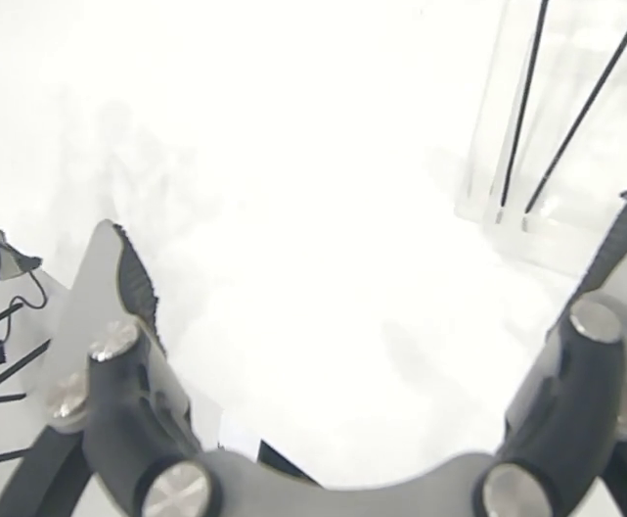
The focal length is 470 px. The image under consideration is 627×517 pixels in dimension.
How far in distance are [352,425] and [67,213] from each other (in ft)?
1.21

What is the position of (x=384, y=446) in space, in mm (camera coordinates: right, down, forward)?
(48, 112, 284)

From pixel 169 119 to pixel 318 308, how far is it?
0.632 ft

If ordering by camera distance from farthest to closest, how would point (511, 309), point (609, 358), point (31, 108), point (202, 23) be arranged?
point (31, 108) > point (202, 23) > point (511, 309) > point (609, 358)

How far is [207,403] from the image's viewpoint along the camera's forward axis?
0.39 meters

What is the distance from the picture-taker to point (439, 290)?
0.783 ft

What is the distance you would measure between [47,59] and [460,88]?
0.43 m

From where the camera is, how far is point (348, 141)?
10.00 inches

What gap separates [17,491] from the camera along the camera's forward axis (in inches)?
3.05

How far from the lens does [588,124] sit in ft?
0.58

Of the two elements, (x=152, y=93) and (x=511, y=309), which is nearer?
(x=511, y=309)

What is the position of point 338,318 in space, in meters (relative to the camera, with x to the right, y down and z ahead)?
(0.021, 0.035, 0.285)

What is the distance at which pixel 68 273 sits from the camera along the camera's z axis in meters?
0.50

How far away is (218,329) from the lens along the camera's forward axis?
36.0cm

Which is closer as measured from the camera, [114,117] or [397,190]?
[397,190]

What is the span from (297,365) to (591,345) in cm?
26.2

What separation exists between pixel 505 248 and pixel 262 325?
0.598ft

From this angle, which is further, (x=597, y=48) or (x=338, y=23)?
(x=338, y=23)

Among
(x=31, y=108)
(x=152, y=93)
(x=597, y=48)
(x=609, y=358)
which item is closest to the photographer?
(x=609, y=358)

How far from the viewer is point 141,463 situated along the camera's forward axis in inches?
2.68

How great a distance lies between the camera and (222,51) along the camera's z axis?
30.1 centimetres

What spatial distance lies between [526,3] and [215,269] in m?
0.27

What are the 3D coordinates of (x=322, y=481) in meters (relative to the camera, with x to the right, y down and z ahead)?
(0.011, 0.149, 0.325)
